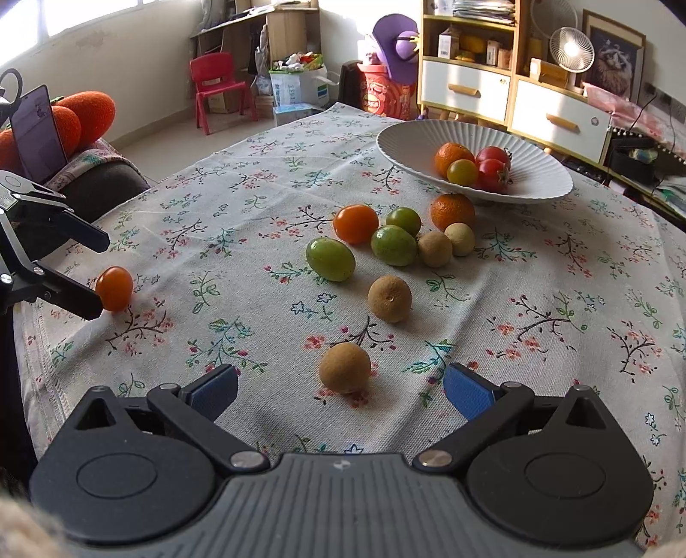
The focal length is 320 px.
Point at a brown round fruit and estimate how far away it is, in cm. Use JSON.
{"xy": [344, 367], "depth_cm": 14.1}
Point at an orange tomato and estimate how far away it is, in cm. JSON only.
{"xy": [114, 288], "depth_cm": 19.1}
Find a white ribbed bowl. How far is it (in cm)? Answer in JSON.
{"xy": [412, 137], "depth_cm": 33.3}
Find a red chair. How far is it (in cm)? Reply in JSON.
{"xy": [221, 88], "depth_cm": 151.4}
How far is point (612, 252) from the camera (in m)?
0.227
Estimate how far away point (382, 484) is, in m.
0.049
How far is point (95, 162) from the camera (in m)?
0.317
